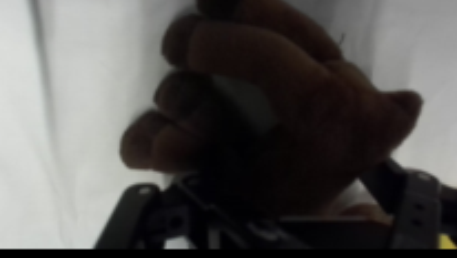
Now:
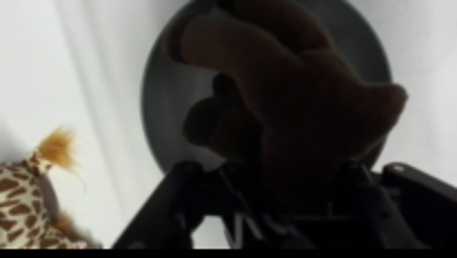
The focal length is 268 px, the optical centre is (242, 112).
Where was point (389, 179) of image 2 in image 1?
on the gripper
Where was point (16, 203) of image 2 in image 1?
out of view
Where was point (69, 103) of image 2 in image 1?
out of view
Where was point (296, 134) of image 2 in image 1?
moved
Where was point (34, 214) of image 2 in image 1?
out of view
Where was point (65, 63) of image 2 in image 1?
out of view
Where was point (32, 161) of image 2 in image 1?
out of view
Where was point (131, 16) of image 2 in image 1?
out of view
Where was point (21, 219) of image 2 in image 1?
out of view
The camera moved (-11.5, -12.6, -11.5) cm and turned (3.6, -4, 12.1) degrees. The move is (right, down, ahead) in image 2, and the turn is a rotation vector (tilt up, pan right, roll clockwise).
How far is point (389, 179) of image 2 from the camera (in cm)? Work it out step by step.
Match in image 1: it moves with the camera, so can't triangulate
Estimated depth ≈ 11.5 cm
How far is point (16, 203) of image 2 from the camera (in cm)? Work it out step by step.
Match in image 1: out of view, so can't triangulate
Estimated depth ≈ 21.9 cm
